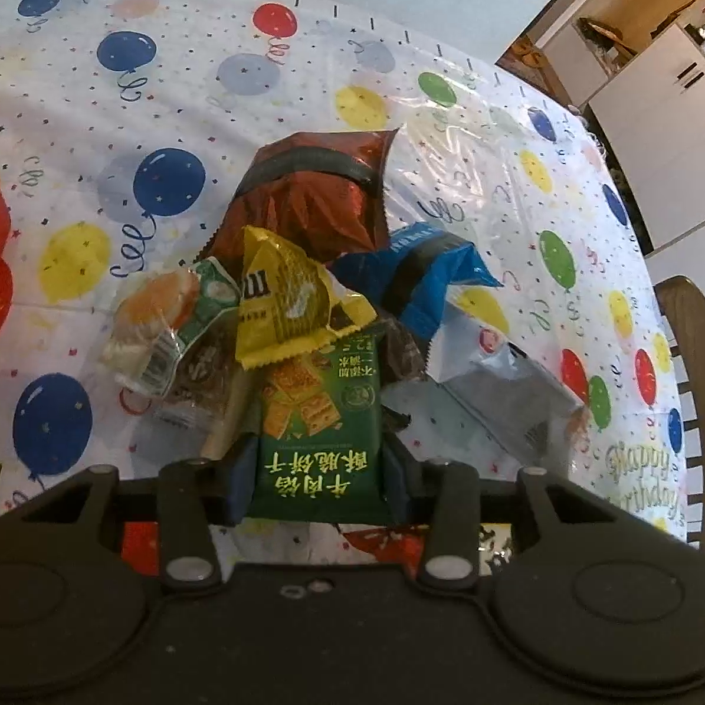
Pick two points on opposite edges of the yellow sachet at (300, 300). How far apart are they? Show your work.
Physical size ≈ 5.4 cm
Endpoints: (242, 297), (370, 304)
Size in the image = sqrt((370 - 242)^2 + (304 - 297)^2) = 128 px
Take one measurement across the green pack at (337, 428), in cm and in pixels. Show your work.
Physical size ≈ 3.6 cm
Endpoints: (261, 428), (381, 428)
Size in the image = 381 - 261 = 120 px
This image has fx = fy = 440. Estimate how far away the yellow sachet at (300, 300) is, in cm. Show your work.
Distance from the camera = focal length * physical size / size in the image = 440 * 5.4 / 128 = 18.6 cm
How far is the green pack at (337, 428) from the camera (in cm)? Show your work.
Distance from the camera = focal length * physical size / size in the image = 440 * 3.6 / 120 = 13.2 cm
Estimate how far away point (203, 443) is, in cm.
17.9
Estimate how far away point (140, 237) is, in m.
0.200
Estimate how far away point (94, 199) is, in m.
0.196
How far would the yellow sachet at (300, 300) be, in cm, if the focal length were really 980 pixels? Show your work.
Distance from the camera = focal length * physical size / size in the image = 980 * 5.4 / 128 = 41.3 cm
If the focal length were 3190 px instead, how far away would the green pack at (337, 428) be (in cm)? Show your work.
Distance from the camera = focal length * physical size / size in the image = 3190 * 3.6 / 120 = 95.7 cm
